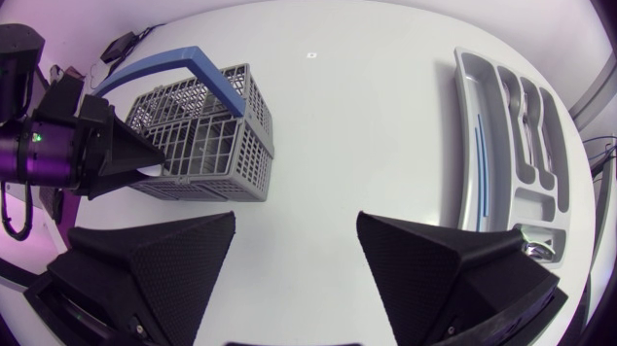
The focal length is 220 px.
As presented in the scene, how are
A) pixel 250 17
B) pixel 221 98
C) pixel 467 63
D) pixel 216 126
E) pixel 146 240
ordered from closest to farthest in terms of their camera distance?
pixel 146 240 → pixel 221 98 → pixel 216 126 → pixel 467 63 → pixel 250 17

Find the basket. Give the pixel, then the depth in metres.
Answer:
(205, 143), 0.208 metres

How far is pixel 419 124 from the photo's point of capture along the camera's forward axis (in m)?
0.31

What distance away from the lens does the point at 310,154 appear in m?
0.32

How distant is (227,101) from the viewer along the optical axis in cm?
18.9

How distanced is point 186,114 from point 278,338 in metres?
0.32

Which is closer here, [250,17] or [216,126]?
[216,126]

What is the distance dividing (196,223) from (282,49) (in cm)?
43.6

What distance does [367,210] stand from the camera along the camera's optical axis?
28.2 centimetres

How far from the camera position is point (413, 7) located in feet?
1.38

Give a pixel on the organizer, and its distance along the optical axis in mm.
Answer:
(473,143), 236 mm

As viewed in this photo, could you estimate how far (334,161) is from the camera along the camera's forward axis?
31.1 cm

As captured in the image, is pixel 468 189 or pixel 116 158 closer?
pixel 116 158

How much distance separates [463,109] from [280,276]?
370mm

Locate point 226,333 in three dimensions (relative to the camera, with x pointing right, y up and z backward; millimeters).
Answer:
(-117, -241, -246)

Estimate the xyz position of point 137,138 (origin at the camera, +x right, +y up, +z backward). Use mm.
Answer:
(-153, 29, -154)

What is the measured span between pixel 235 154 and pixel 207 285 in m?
0.14

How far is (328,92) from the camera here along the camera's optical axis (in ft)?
1.15

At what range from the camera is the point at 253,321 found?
25.1 cm
